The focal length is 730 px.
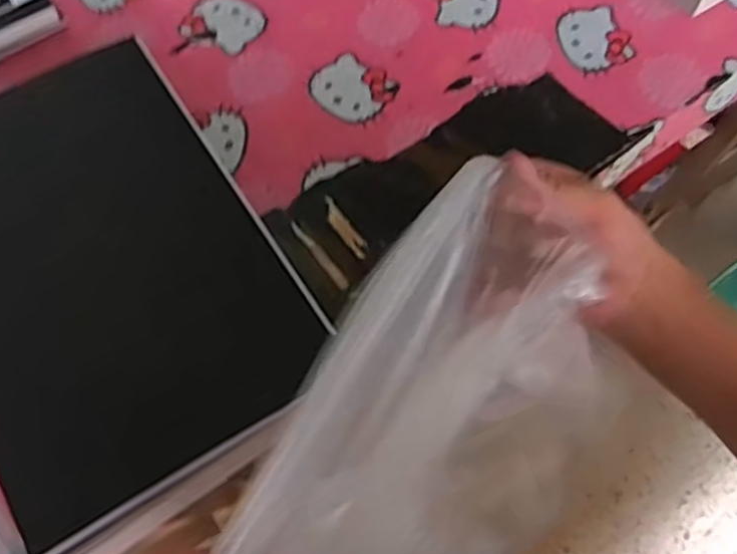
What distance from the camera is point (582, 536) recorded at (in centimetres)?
141.3

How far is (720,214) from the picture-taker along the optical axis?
5.765 feet

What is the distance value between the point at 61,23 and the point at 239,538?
649 mm

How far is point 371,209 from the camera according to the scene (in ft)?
2.233

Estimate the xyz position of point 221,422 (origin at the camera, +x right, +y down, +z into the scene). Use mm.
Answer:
(-122, 120, 603)

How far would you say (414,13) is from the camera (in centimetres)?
78.2

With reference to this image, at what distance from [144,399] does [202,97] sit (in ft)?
1.037

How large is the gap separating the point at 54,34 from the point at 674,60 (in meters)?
0.646

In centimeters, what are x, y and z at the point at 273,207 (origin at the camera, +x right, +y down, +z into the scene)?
(-8.9, -6.5, 68.1)

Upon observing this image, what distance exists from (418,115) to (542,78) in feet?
0.438

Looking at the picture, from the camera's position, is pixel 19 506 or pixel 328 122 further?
pixel 328 122

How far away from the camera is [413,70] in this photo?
75.0 cm

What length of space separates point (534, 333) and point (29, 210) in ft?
1.455

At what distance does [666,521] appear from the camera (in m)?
1.431

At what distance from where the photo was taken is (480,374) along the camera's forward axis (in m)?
0.321

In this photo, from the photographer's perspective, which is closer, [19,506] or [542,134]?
[19,506]

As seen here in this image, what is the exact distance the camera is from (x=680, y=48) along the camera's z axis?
0.757 metres

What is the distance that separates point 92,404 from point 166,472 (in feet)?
0.263

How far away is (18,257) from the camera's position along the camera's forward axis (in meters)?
0.574

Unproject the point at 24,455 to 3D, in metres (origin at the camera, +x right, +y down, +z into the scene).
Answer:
(-0.248, 0.129, 0.526)
